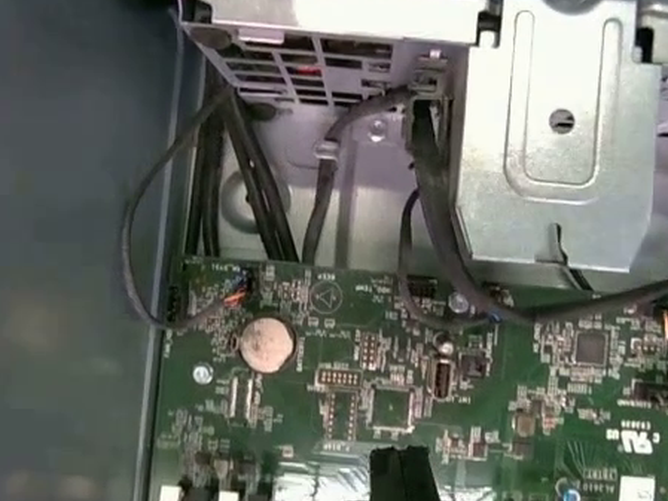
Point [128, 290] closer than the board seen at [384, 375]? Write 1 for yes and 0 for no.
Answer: 1
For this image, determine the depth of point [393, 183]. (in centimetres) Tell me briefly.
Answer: The depth of point [393, 183] is 24.0 centimetres.
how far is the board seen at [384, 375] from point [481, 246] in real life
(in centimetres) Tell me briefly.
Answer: Point [481, 246] and the board seen at [384, 375] are 9.9 centimetres apart.
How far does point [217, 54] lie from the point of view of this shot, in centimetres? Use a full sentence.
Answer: Relative to the camera, point [217, 54] sits at a depth of 17.7 centimetres.
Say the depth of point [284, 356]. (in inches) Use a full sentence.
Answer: In this image, the depth of point [284, 356] is roughly 8.8 inches.
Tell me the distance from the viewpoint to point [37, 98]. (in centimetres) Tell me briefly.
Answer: Looking through the camera, point [37, 98] is about 13.6 centimetres away.
